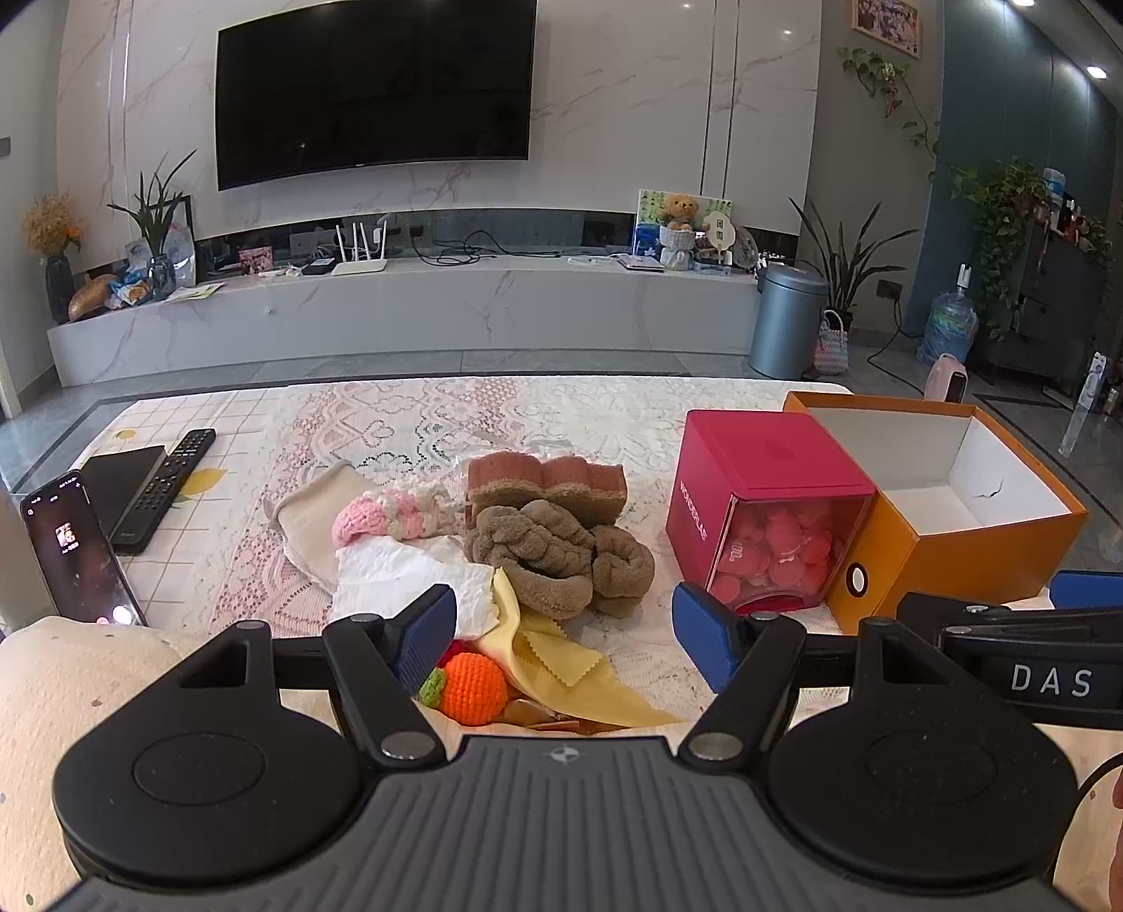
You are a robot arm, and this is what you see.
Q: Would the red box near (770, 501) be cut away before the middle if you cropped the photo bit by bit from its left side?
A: No.
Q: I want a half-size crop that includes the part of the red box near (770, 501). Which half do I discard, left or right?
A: Left.
